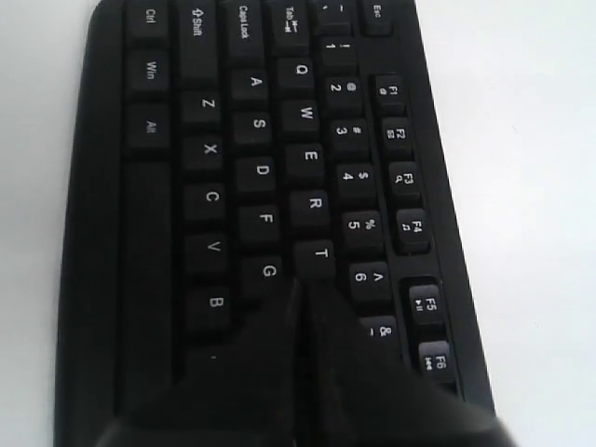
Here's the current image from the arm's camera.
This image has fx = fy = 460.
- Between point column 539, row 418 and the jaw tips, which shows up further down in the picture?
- Point column 539, row 418
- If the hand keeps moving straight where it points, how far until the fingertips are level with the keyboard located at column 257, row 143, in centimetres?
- Approximately 7.1 cm
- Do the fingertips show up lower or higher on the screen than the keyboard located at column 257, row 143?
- Lower
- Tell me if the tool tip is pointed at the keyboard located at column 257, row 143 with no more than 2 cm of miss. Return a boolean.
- False
